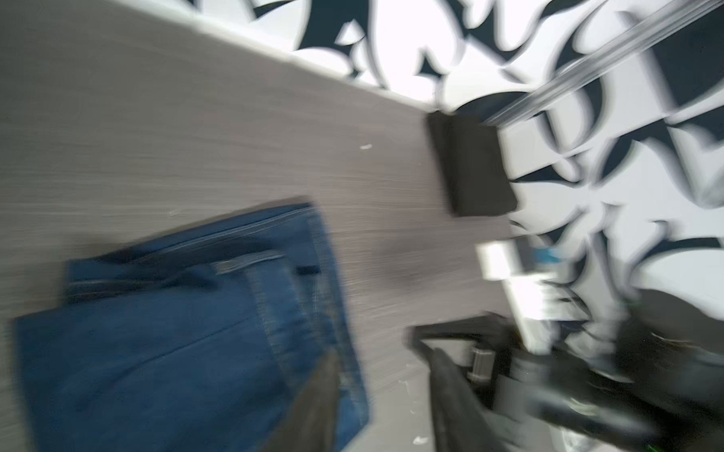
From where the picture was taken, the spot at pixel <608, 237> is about 50.9 centimetres away.
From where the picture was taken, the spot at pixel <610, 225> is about 50.5 centimetres away.
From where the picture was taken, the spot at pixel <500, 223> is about 58.5 centimetres away.
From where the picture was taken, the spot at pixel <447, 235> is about 48.0 centimetres away.
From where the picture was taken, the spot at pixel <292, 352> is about 29.2 centimetres away.
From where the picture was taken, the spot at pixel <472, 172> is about 49.4 centimetres away.
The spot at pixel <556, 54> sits 50.9 centimetres from the camera.
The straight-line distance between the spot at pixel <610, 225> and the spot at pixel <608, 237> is 2.3 centimetres.
